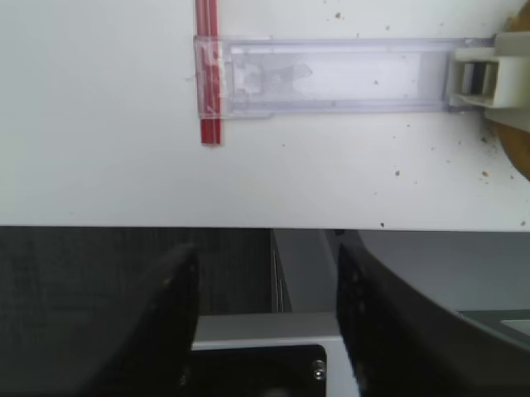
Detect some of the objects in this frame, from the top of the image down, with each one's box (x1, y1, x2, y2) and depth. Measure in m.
red stick: [195, 0, 222, 145]; 0.210 m
white plastic part: [448, 32, 530, 132]; 0.161 m
clear plastic case: [195, 37, 487, 119]; 0.201 m

